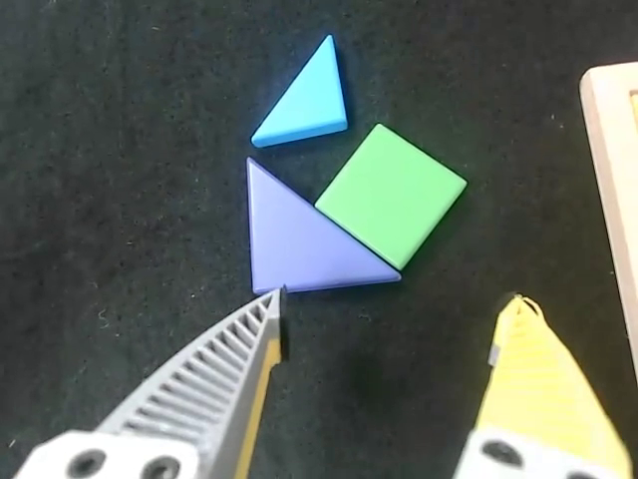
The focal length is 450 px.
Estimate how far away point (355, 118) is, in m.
0.159
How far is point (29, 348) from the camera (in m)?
0.161
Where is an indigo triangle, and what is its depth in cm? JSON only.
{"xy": [294, 244], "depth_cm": 14.2}
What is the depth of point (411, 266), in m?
0.144
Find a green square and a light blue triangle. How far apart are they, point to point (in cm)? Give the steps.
Green square: pixel (391, 195), depth: about 14.0 cm
Light blue triangle: pixel (310, 98), depth: about 15.5 cm
Difference in the image plane: about 4.2 cm
Depth difference = 15.5 - 14.0 = 1.5 cm
Total distance = sqrt(difference in the image plane^2 + depth difference^2) = sqrt(4.2^2 + 1.5^2) = 4.5 cm
